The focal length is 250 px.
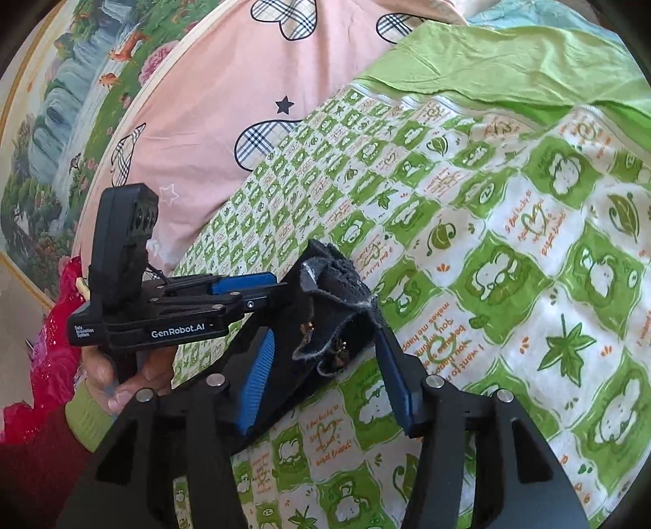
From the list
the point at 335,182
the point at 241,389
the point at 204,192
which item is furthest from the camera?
the point at 204,192

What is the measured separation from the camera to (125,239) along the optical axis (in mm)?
115

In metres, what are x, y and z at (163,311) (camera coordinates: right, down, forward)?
(-0.094, 0.025, 0.126)

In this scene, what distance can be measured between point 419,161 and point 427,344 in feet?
0.564

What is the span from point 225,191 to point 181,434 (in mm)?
604

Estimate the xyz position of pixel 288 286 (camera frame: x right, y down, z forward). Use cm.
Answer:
(-2.7, 1.4, 19.6)

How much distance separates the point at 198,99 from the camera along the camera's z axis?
45.3 centimetres

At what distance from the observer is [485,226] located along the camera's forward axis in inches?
4.39

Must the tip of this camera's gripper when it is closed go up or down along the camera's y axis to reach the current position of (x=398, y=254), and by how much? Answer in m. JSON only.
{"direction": "up", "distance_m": 0.046}

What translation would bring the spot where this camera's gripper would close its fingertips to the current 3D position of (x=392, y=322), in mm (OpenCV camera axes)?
(39, -6, 7)

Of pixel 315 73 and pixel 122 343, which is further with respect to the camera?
pixel 315 73

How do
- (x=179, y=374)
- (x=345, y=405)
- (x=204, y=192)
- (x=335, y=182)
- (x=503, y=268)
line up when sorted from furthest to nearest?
(x=204, y=192), (x=179, y=374), (x=335, y=182), (x=345, y=405), (x=503, y=268)

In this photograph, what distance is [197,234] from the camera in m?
0.610

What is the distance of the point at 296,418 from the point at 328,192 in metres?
0.263

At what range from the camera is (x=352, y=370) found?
13.9 cm

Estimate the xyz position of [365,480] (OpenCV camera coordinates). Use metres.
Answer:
(0.021, 0.106, 0.092)

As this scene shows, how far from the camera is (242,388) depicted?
77 millimetres

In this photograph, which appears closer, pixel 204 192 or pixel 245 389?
pixel 245 389

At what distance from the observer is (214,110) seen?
473 mm

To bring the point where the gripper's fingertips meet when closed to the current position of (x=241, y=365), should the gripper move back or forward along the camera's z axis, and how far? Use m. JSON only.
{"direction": "back", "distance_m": 0.041}

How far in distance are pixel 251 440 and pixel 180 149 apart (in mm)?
620

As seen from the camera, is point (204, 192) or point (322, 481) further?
point (204, 192)

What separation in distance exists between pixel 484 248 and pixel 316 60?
597 millimetres

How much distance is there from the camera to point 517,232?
9.8 cm

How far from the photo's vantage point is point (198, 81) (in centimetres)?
43.7

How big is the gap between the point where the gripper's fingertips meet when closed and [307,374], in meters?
0.041

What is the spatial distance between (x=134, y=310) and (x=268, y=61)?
1.992ft
